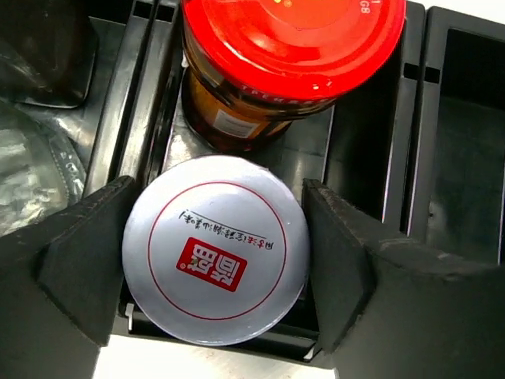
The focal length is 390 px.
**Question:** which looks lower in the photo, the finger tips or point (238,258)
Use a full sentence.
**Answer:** Point (238,258) is lower in the photo.

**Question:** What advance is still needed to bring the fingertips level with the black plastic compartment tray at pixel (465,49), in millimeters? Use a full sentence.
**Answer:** Depth-wise, along the approach, the black plastic compartment tray at pixel (465,49) lies in front of the fingers by 78 millimeters.

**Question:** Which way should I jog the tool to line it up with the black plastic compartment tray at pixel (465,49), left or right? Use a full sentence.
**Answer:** Relative to the end effector, the black plastic compartment tray at pixel (465,49) falls on the right.

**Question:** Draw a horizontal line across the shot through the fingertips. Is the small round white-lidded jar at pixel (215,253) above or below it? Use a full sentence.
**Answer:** The small round white-lidded jar at pixel (215,253) appears below the fingertips in the shot.

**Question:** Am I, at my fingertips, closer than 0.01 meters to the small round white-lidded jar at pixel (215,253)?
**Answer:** No

